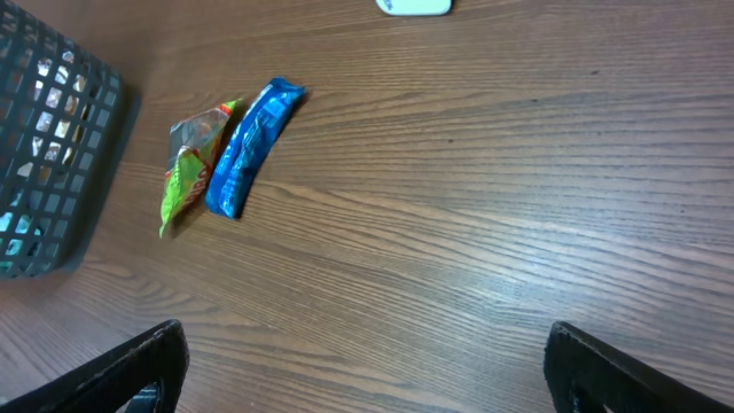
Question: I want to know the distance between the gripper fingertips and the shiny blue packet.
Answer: ~15.9 in.

